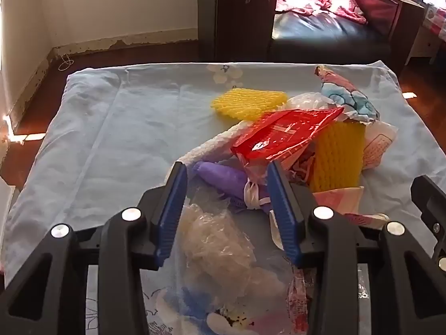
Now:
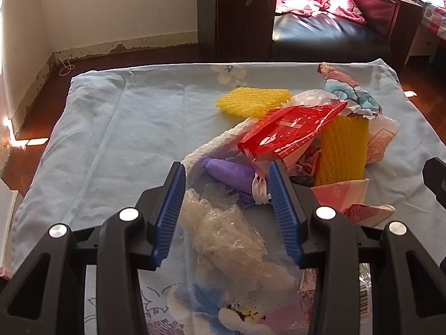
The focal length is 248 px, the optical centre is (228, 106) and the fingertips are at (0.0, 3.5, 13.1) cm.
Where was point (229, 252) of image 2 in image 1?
[217, 258]
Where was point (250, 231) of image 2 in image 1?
[240, 238]
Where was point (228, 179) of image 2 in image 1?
[220, 183]
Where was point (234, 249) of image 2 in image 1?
[222, 256]
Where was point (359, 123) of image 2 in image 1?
[356, 129]
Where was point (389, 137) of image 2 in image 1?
[386, 143]
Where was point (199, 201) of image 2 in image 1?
[190, 206]
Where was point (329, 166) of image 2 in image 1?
[323, 172]
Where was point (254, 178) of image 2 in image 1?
[247, 183]
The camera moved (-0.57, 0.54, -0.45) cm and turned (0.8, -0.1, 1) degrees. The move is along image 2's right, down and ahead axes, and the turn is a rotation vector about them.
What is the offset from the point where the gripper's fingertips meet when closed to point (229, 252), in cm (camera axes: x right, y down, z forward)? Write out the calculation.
In image 1: (217, 258)
Lens distortion: too large to triangulate
Estimated depth ≈ 14.1 cm
Right of the camera ≈ 0.1 cm
Down from the camera ≈ 9.4 cm
Offset = (right, down, depth) - fingertips = (0.1, 9.4, 14.1) - (0.0, 3.5, 13.1) = (0.1, 5.9, 1.0) cm
Is that point where the fingertips would close? no
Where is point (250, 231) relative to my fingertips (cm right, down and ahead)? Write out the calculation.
In image 1: (240, 238)
Lens distortion: too large to triangulate
Estimated depth ≈ 16.1 cm
Right of the camera ≈ 1.6 cm
Down from the camera ≈ 9.0 cm
Offset = (right, down, depth) - fingertips = (1.6, 9.0, 16.1) - (0.0, 3.5, 13.1) = (1.6, 5.5, 3.0) cm
Is that point where the fingertips would close? no
